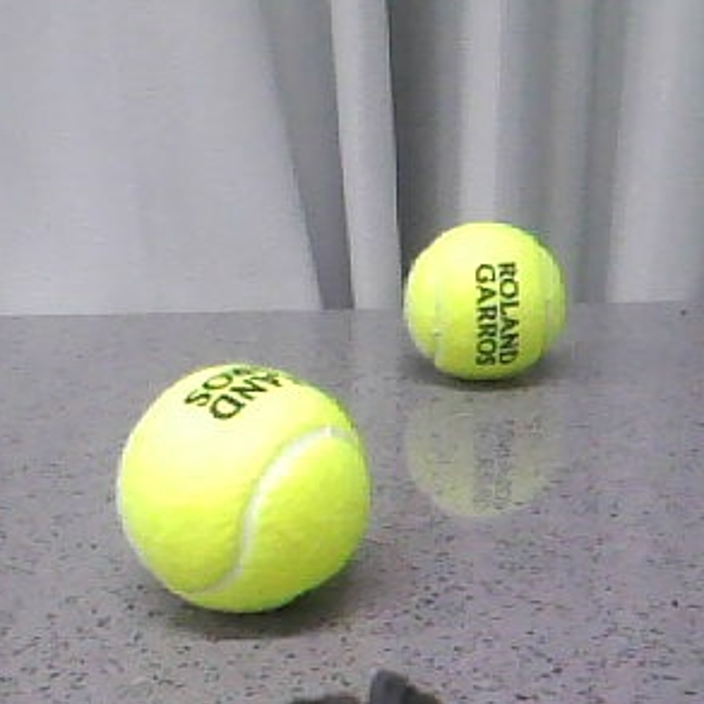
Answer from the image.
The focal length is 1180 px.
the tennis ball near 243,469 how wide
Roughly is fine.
Maybe 7 cm.
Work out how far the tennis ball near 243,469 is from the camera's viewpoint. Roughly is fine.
The tennis ball near 243,469 sits about 29 cm away.
